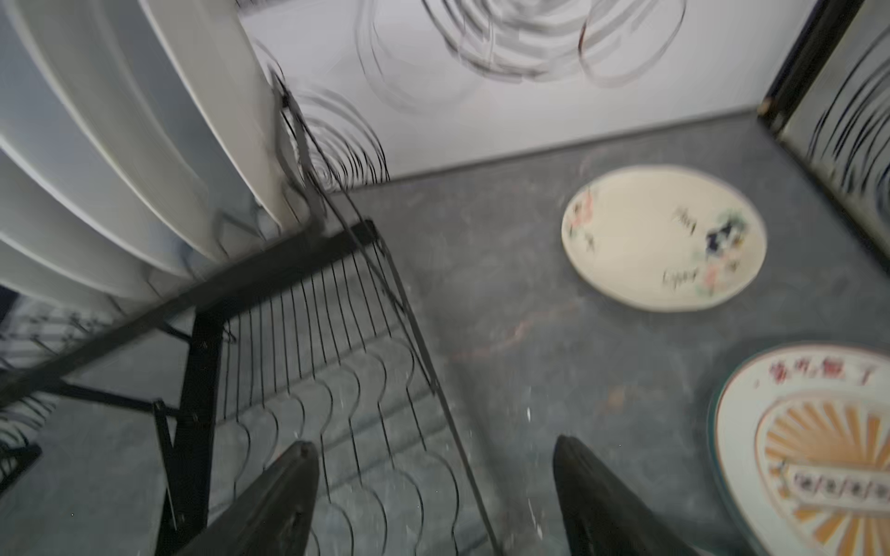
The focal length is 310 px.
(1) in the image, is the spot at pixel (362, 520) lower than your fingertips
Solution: Yes
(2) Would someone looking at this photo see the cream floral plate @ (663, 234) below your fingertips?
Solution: No
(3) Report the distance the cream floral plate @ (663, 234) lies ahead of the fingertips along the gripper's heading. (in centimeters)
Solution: ~29 cm
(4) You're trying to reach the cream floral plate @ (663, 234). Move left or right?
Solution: Right
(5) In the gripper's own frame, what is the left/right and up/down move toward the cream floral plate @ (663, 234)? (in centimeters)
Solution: 28 cm right, 4 cm down
